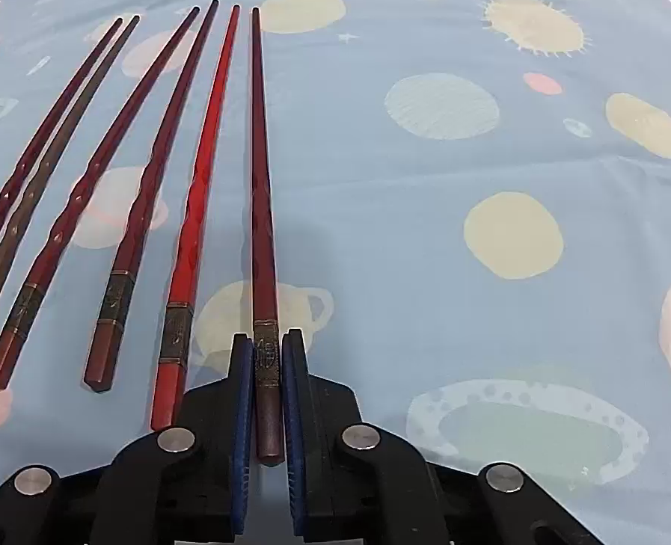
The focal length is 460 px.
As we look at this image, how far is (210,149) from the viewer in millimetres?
176

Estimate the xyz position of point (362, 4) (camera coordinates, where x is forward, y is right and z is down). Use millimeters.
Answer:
(239, 20, -155)

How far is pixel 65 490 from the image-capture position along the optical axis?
0.208 ft

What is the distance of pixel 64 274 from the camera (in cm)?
14.8

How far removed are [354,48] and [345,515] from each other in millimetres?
209

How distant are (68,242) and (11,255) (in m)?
0.028

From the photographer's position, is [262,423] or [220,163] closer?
[262,423]

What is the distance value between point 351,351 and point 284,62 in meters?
0.150

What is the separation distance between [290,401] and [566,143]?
0.508 feet

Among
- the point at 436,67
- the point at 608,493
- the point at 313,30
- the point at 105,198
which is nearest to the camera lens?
the point at 608,493

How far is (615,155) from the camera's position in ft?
0.552

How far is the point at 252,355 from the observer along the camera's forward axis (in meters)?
0.114

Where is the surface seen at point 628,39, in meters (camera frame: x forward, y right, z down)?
(0.222, 0.191, -0.138)

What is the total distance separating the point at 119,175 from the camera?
0.567ft

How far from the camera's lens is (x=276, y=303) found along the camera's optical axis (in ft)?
0.457

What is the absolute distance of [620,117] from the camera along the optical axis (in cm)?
18.2

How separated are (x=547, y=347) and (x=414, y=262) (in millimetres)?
50

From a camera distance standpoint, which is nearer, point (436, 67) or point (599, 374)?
point (599, 374)

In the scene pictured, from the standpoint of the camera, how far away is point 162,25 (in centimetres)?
24.3

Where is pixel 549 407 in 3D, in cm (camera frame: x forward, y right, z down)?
(11.9, 6.2, 3.9)

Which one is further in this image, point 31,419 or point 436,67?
point 436,67

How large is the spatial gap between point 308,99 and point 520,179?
96mm

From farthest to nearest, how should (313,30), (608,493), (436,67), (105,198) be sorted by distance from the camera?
1. (313,30)
2. (436,67)
3. (105,198)
4. (608,493)
